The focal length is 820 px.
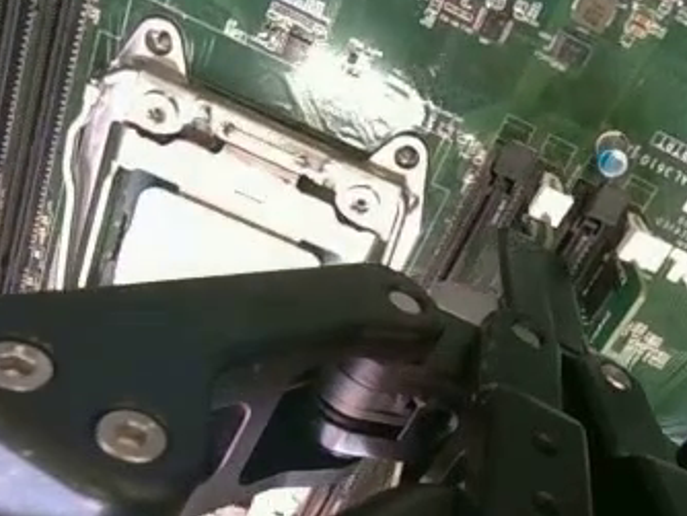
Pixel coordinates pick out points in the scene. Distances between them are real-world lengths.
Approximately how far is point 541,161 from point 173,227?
83mm

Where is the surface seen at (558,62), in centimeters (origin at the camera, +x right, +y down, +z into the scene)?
(4.4, -4.0, 16.6)

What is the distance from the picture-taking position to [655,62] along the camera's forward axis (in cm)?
16.2

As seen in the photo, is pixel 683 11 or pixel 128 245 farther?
pixel 128 245

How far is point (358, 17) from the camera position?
0.555 feet

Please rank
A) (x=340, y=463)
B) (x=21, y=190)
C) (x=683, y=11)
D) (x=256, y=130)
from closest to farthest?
(x=340, y=463) → (x=683, y=11) → (x=256, y=130) → (x=21, y=190)

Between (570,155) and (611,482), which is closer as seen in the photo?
(611,482)

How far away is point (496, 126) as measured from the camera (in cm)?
17.4

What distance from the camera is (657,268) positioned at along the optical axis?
0.593 ft

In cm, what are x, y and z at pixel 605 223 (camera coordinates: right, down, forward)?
(5.3, -0.7, 16.0)

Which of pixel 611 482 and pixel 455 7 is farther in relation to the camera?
pixel 455 7

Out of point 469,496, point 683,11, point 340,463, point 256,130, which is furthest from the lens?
point 256,130

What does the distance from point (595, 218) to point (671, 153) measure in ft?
0.082

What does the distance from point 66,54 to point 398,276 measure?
97mm

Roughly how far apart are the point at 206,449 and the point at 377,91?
4.39 inches

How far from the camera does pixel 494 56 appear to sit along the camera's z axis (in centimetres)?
16.8

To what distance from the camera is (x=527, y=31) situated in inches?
6.46

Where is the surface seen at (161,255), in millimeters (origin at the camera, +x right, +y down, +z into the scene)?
(-41, 0, 194)

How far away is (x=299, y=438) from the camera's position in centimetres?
11.0

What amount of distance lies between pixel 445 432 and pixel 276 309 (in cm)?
3.1

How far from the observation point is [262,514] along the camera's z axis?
0.764ft

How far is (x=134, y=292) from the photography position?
9.6cm

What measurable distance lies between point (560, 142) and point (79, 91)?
10.3 cm
